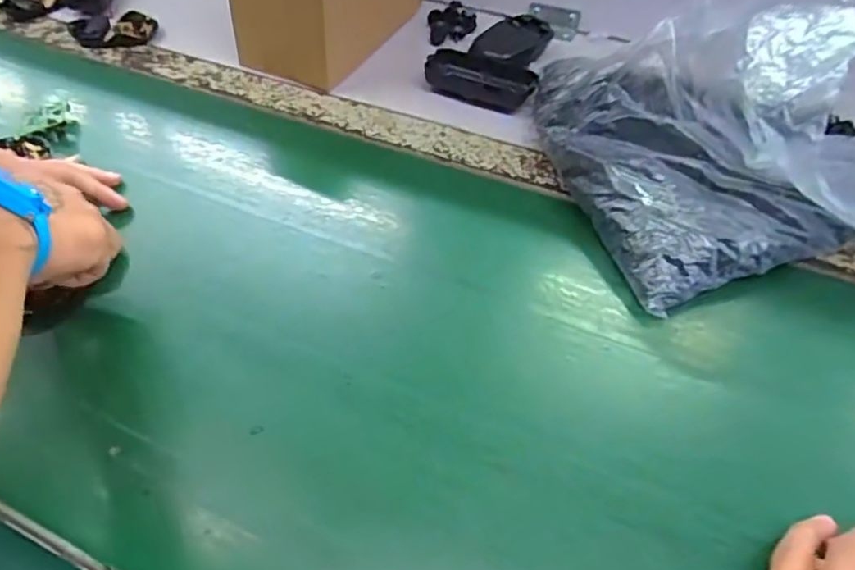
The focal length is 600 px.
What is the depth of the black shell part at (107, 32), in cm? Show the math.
Edge pixels: (72, 37), (158, 23)
Physical size ≈ 9.9 cm
Apparent size = √((158 - 72)² + (37 - 23)²) = 87 px
Distance = focal length × physical size / apparent size = 600 × 9.9 / 87 = 68.3 cm
